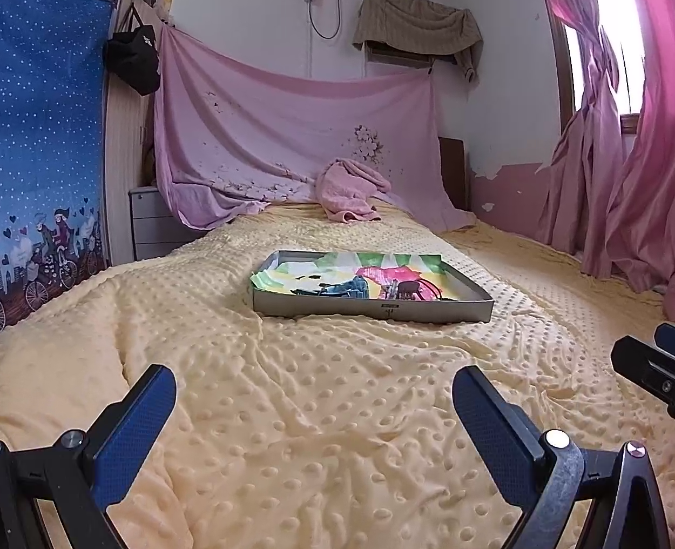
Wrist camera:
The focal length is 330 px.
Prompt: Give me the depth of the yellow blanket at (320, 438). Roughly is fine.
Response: Depth: 0.23 metres.

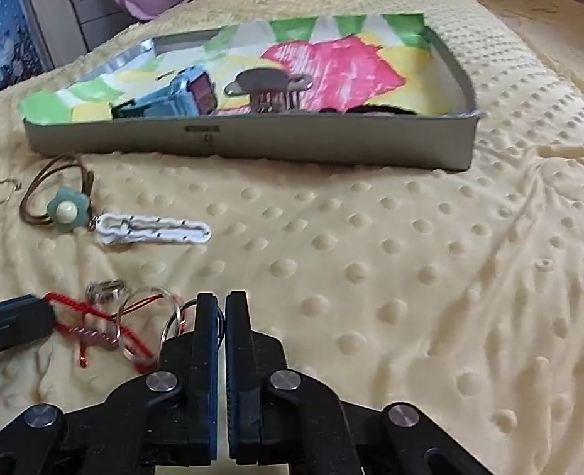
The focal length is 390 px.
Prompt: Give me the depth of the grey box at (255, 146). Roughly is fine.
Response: Depth: 0.23 metres.

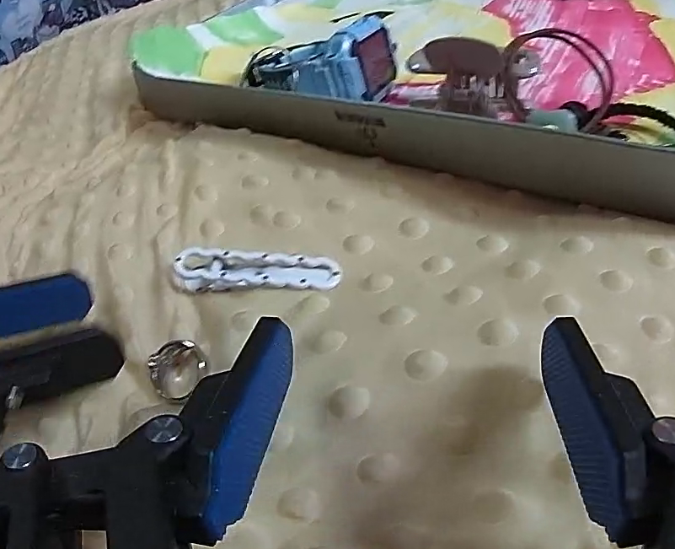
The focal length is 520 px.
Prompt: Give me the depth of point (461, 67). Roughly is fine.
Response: Depth: 0.20 metres.

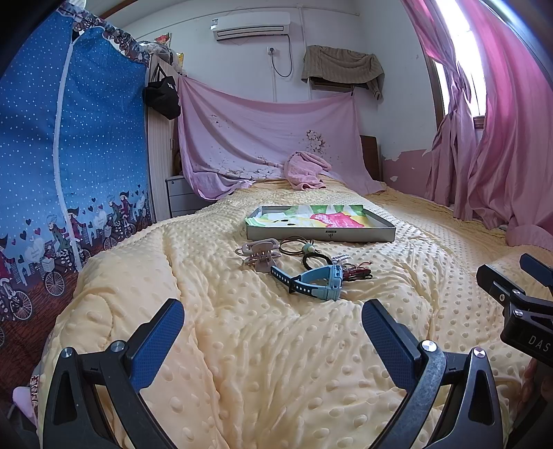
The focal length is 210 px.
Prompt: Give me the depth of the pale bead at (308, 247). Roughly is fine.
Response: Depth: 0.37 metres.

